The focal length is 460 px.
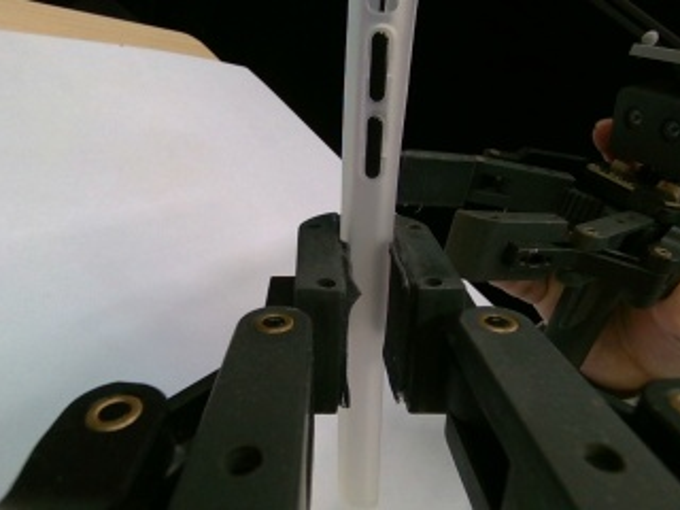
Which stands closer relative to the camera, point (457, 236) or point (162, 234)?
point (457, 236)

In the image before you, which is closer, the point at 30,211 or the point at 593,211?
the point at 593,211

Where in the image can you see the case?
(370, 160)

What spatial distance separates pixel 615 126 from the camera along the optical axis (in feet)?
0.716

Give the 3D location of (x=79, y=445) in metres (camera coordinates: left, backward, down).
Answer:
(0.029, -0.051, 0.021)

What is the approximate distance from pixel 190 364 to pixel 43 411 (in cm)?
7.4

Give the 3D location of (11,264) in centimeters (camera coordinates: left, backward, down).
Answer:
(16.7, -22.9, 0.5)

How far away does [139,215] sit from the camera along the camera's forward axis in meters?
0.306

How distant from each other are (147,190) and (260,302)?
115 millimetres

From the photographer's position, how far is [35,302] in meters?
0.223

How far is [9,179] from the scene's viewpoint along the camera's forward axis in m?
0.263

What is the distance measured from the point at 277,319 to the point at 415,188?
149 millimetres

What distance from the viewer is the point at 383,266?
0.309 feet

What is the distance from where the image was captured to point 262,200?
407 mm

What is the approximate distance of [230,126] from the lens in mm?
464

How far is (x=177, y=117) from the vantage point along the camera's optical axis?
0.416 m

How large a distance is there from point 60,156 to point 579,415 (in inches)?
13.20

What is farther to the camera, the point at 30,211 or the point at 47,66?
the point at 47,66
